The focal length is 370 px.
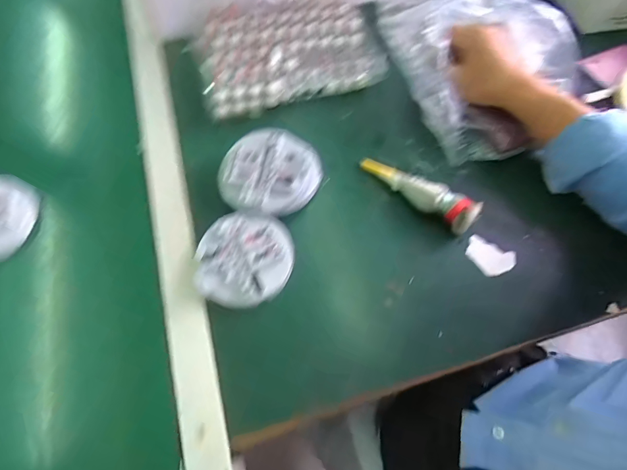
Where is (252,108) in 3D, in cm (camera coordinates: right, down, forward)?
(-8.4, -17.4, 51.3)

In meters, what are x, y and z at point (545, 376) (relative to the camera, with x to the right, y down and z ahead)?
(0.253, 0.155, 0.408)

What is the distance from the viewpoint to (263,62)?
1.657 ft

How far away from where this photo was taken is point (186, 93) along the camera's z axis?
53.6 cm

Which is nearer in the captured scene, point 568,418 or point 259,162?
point 568,418

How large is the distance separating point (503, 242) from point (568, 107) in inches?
6.73

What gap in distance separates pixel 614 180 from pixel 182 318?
48.7cm

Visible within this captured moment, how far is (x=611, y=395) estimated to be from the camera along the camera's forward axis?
0.859ft

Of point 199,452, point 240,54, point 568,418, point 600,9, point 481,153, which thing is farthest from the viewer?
point 600,9

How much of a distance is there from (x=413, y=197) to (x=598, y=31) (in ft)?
1.610

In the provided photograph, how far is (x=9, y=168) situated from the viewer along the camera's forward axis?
1.247 meters

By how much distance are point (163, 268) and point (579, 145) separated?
1.570 ft

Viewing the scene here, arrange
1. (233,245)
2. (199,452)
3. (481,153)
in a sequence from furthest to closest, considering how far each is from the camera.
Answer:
1. (481,153)
2. (233,245)
3. (199,452)

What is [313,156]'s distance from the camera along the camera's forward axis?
1.513ft

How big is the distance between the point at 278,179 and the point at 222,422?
0.255m

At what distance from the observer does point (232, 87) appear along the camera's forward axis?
500 mm

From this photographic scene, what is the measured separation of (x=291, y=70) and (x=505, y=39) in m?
0.283

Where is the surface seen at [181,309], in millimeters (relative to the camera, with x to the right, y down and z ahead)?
(-136, 77, 386)

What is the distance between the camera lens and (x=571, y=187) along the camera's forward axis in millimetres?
438

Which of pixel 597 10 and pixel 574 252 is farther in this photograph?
pixel 597 10

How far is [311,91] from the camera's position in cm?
52.4

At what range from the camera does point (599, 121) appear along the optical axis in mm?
407

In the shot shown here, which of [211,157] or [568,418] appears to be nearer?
[568,418]
